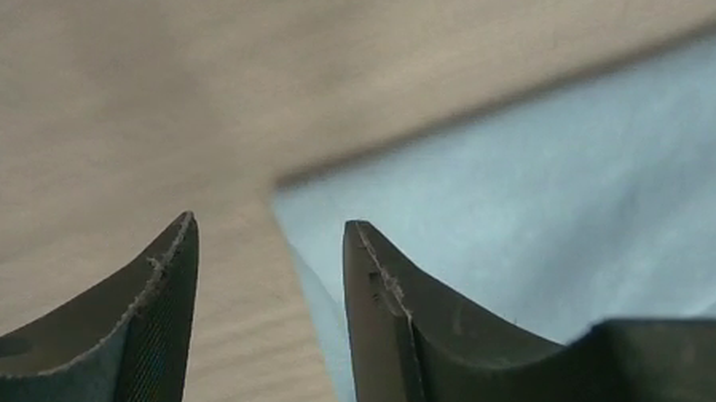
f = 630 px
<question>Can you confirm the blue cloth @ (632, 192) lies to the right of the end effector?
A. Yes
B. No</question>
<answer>A</answer>
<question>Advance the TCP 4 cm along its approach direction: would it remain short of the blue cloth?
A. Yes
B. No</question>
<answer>A</answer>
